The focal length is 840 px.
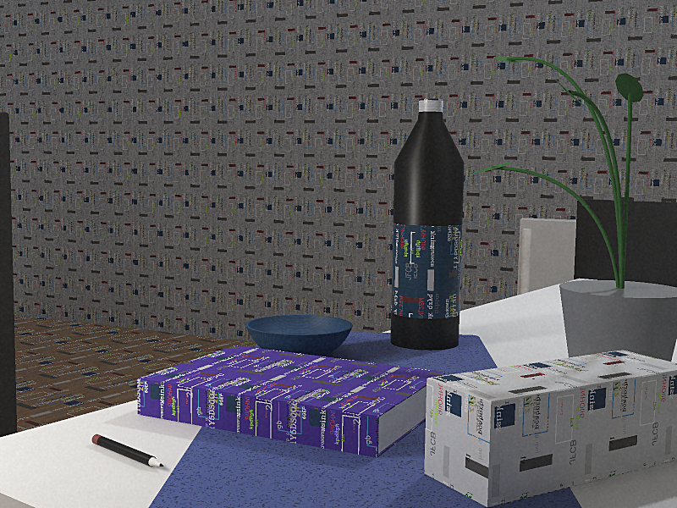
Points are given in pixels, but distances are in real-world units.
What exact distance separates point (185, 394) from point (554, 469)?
32.1cm

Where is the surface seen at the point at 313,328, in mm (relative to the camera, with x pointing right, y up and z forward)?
(-31, -94, 1059)

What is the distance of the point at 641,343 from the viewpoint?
79.6 centimetres

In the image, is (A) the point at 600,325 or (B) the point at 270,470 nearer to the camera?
(B) the point at 270,470

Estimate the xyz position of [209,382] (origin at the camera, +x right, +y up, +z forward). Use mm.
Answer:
(-115, -114, 753)

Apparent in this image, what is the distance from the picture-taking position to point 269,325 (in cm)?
104.9

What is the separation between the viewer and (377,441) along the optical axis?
2.169ft

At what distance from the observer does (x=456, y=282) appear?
1058 mm

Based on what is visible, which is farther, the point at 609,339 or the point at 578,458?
the point at 609,339

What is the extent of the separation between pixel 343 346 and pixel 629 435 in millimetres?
478

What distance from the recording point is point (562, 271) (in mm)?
2402

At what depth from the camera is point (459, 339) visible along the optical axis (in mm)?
1115

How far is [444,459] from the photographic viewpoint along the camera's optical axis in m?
0.61

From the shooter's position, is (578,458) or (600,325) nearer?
(578,458)

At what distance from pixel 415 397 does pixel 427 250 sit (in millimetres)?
329

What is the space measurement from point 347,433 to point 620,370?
0.22m

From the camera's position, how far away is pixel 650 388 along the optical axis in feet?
2.10
